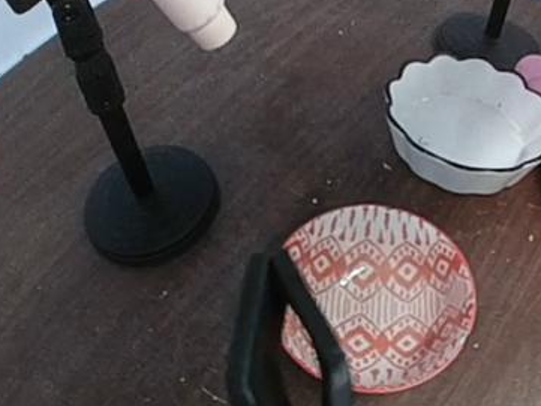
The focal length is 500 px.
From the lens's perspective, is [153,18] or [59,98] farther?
[153,18]

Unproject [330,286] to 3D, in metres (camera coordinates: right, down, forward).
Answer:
(0.038, 0.053, 0.317)

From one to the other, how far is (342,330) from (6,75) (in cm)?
49.8

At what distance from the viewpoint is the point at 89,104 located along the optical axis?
0.966 ft

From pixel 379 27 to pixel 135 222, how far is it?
1.096 ft

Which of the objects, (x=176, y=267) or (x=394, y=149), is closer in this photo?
(x=176, y=267)

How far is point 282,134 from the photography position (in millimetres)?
429

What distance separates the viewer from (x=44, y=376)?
0.317 m

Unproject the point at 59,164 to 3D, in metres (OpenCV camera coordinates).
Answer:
(-0.194, -0.040, 0.440)

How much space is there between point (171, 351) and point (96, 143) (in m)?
0.221

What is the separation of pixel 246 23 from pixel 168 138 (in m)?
0.186

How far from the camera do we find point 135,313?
0.339 metres

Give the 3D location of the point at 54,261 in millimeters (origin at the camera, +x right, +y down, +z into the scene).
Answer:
(-171, 41, 374)

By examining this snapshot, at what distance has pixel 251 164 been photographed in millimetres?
411

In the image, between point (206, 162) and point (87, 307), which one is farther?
point (206, 162)

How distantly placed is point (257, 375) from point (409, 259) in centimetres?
25.3

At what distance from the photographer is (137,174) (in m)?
0.355

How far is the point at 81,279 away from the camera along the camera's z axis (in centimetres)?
36.1

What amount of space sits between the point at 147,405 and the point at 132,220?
0.439 feet

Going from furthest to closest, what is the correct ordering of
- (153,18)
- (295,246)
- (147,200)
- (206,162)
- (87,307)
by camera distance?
(153,18) → (206,162) → (147,200) → (87,307) → (295,246)

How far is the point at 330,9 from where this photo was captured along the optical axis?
0.550 metres

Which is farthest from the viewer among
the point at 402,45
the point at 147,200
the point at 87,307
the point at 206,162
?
the point at 402,45

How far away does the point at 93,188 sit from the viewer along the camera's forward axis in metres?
0.393
